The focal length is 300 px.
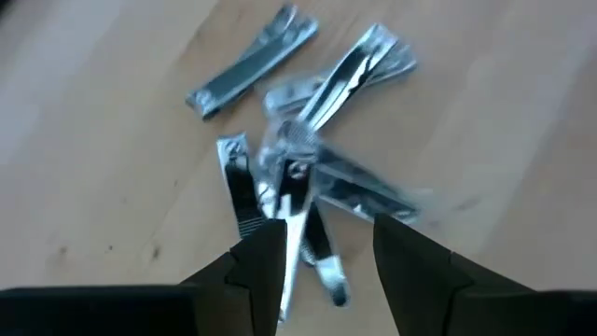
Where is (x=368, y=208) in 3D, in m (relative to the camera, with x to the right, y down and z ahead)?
(0.032, 0.018, 0.142)

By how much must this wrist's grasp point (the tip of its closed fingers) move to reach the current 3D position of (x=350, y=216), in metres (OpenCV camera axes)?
(0.014, 0.003, 0.040)

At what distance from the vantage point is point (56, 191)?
0.533 feet

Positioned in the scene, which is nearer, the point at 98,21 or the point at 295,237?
the point at 295,237

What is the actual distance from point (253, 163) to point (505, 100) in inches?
5.16

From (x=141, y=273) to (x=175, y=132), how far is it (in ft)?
0.247

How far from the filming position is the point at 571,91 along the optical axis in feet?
0.493

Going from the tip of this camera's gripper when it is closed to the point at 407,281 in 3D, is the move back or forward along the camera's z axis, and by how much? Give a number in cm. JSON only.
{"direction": "back", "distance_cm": 3.1}

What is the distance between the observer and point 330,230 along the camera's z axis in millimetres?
149

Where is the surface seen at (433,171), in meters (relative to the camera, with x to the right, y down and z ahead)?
(0.066, 0.000, 0.150)

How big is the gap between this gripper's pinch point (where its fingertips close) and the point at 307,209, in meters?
0.031

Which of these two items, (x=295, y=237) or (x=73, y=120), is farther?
(x=73, y=120)

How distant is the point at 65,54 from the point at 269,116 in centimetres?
12.8

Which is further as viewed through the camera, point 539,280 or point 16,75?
point 16,75

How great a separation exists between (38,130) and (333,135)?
0.543ft

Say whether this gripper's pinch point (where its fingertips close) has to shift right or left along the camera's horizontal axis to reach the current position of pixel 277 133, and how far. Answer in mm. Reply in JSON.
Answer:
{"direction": "left", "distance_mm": 22}

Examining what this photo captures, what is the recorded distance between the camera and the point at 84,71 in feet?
0.565

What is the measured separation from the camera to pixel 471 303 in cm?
5.4

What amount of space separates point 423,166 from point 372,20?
0.084 m

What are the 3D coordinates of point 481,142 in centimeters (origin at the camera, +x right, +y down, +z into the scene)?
(9.0, -1.4, 15.0)

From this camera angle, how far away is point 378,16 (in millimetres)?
164

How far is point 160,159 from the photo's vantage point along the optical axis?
161 mm

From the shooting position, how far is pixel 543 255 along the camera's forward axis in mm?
140

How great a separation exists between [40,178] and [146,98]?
7.3 centimetres

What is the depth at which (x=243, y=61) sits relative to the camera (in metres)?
0.156
